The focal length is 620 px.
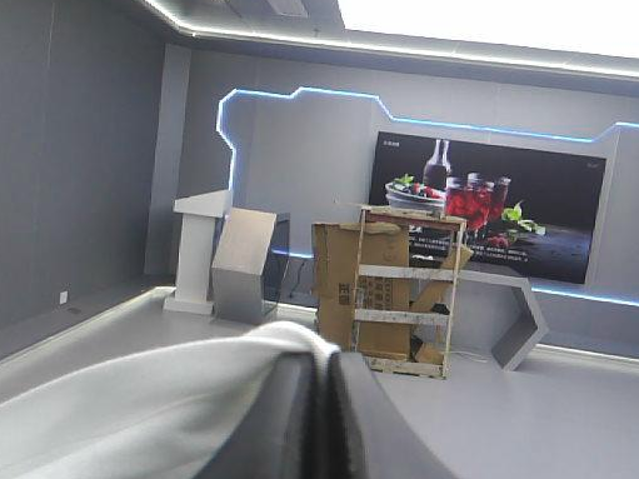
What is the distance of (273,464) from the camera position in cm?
8.0

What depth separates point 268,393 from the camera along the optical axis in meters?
0.100

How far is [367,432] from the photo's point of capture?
0.288 feet

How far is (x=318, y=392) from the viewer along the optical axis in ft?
0.350
